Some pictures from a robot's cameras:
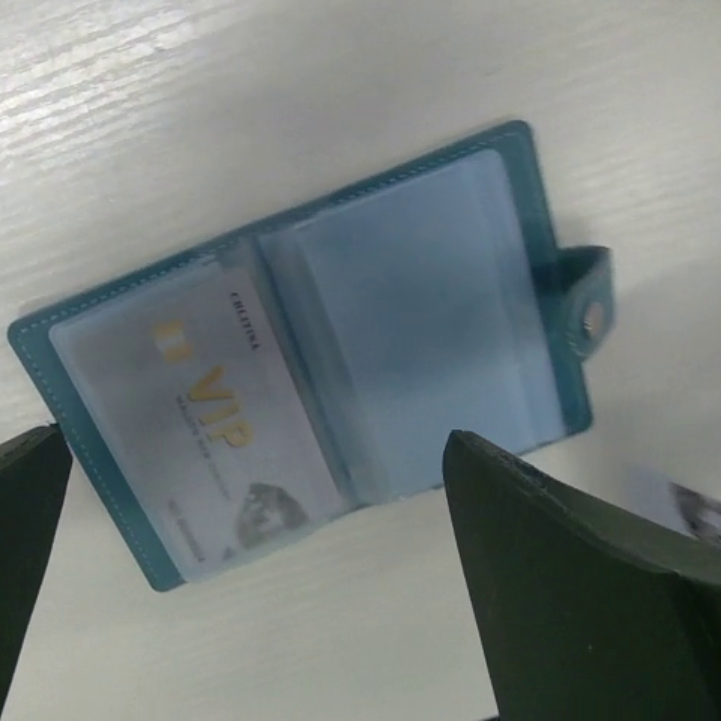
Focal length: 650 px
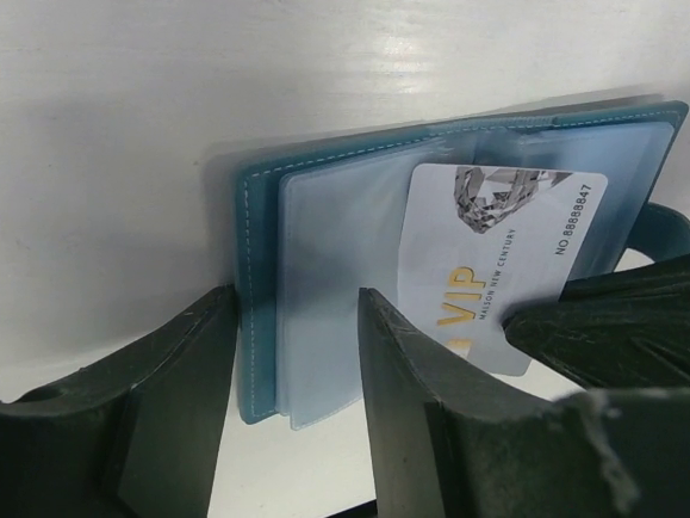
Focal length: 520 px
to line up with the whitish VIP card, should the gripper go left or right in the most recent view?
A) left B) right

B)

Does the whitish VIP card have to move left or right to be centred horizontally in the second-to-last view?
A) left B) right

B)

